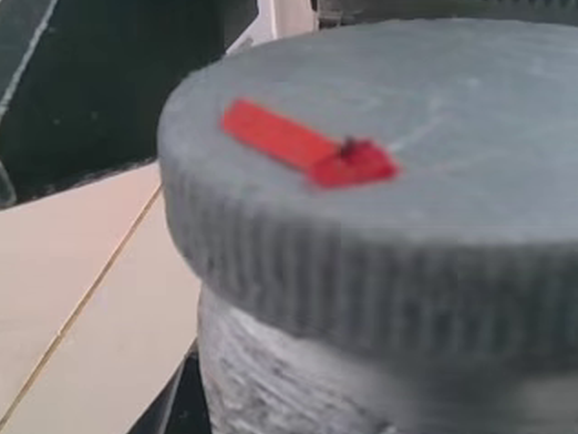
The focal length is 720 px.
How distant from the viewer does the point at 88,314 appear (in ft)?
1.355

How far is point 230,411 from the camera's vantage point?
58 millimetres

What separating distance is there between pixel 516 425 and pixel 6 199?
0.150 feet

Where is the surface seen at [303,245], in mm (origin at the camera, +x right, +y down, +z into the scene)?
(1, 2, 52)

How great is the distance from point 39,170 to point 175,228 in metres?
0.017

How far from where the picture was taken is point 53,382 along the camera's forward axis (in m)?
0.361

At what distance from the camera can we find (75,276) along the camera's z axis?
45.3 cm

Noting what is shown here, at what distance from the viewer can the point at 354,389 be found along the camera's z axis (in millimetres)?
52

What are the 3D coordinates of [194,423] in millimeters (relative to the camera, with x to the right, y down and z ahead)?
(-9, 20, 68)

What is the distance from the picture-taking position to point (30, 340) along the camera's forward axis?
0.395 metres

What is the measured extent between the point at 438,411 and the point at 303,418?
1.0cm

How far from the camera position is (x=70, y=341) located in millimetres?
391

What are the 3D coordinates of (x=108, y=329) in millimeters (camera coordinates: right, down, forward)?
(-99, 62, 399)

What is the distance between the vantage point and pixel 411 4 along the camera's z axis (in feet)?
0.366

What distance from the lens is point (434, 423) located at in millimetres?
51
